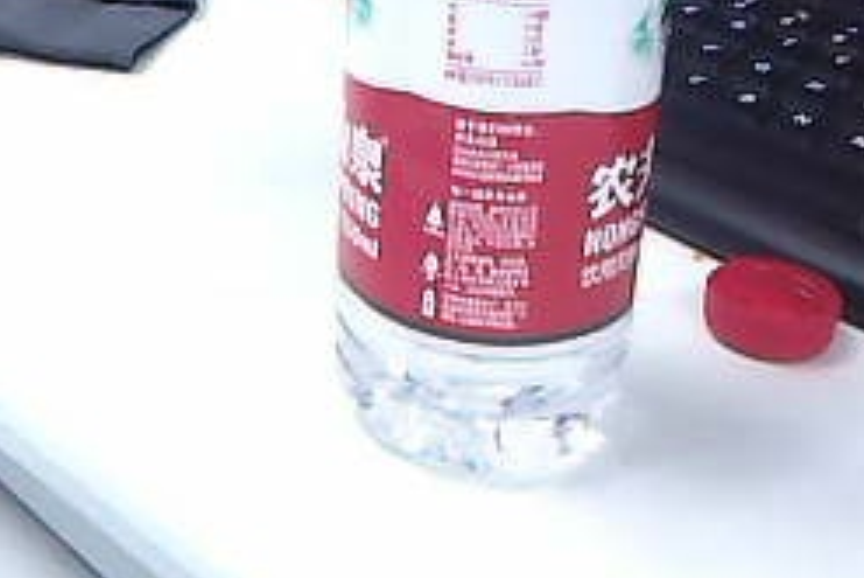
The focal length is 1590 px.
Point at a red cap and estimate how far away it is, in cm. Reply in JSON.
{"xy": [778, 310], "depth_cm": 39.4}
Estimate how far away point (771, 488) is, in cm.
34.6
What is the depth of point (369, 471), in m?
0.349
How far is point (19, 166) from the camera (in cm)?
48.7
